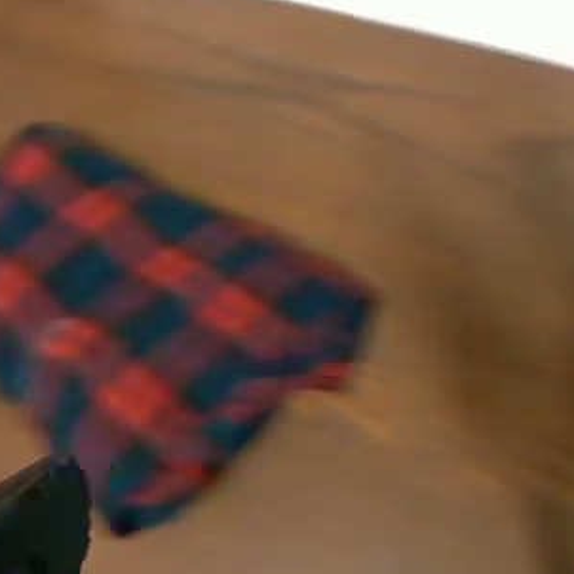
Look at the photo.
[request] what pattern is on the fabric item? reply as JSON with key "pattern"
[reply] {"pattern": "plaid"}
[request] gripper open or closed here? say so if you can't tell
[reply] Can't tell, only one dark tip shows
[request] Measure the width of the folded red-and-navy plaid cloth @ (143, 333) from the image. I need it in cm. Digits only.
[reply] 18.9
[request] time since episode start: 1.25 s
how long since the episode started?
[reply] It has been 1.25 s since the episode started.
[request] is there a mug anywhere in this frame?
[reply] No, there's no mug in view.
